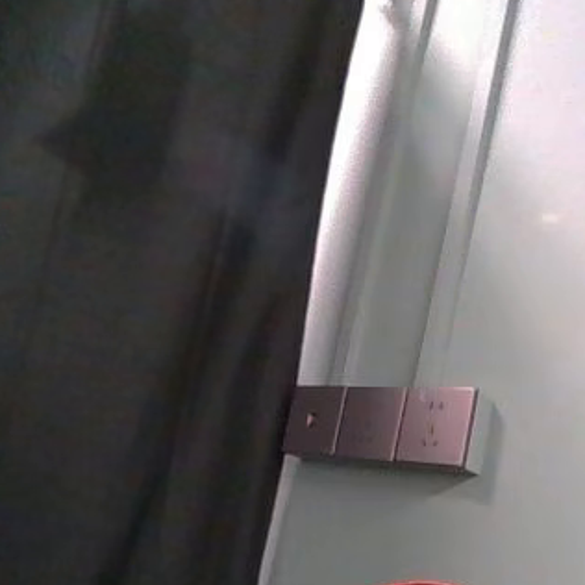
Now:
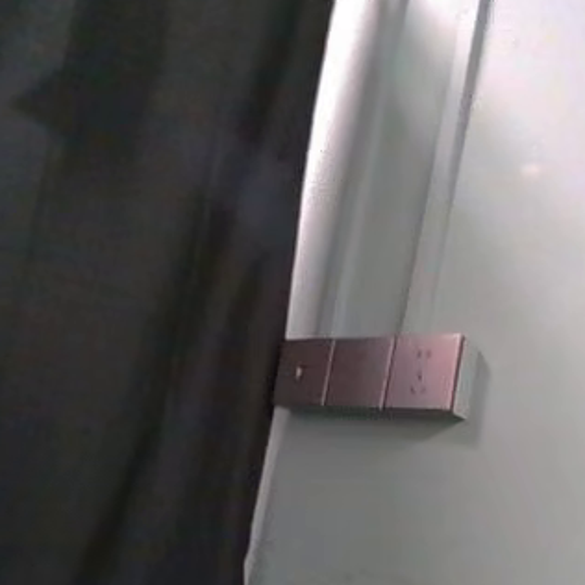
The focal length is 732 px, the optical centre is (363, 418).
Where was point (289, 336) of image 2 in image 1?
[301, 382]
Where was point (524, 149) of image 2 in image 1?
[544, 197]
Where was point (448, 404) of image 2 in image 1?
[461, 459]
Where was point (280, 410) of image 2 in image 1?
[290, 458]
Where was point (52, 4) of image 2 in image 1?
[71, 51]
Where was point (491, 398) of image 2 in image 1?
[505, 454]
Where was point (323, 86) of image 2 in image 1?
[341, 129]
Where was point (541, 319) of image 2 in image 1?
[558, 373]
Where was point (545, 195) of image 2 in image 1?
[564, 245]
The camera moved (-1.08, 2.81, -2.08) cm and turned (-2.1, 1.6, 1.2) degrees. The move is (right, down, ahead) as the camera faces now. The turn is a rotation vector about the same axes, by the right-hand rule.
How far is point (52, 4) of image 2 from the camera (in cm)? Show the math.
Match in image 1: (71, 51)
Lens distortion: small
Corrected for the turn = (71, 51) rotated by (2.1, -1.6, -1.2) degrees = (33, 19)
Parallax in x = 33 - 52 = -19 px
Pixels from centre = 33 - 363 = -330 px
Depth = (focal length * move right - pixels from centre * move ahead) / parallax = (732 * (-1.08) - (-330) * (-2.08)) / (-19) = (-790.56 - 686.4) / (-19) = -1476.96 / (-19) = 77.7 cm
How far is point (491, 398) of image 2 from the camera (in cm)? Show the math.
Match in image 1: (505, 454)
Lens distortion: small
Corrected for the turn = (505, 454) rotated by (2.1, -1.6, -1.2) degrees = (484, 424)
Parallax in y = 424 - 398 = 26 px
Pixels from centre = 424 - 418 = 6 px
Depth = (focal length * move down - pixels from centre * move ahead) / parallax = (732 * 2.81 - 6 * (-2.08)) / 26 = (2056.92 - (-12.48)) / 26 = 2069.4 / 26 = 79.6 cm
